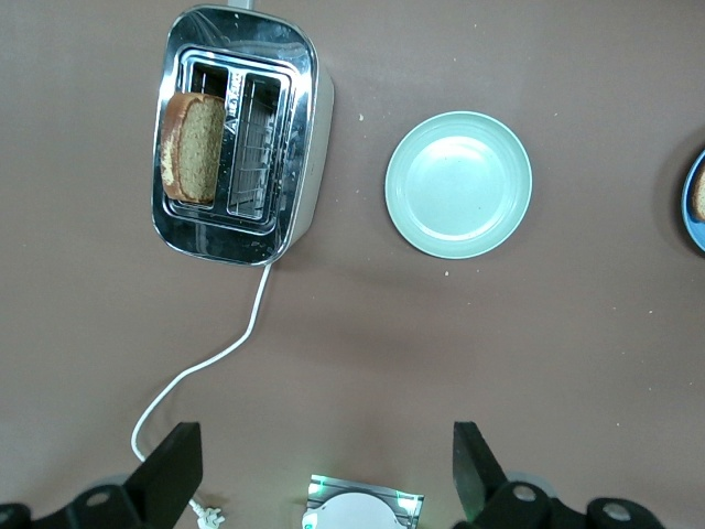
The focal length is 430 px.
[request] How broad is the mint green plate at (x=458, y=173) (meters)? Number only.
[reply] 0.197
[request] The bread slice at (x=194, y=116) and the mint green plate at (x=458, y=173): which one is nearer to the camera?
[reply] bread slice
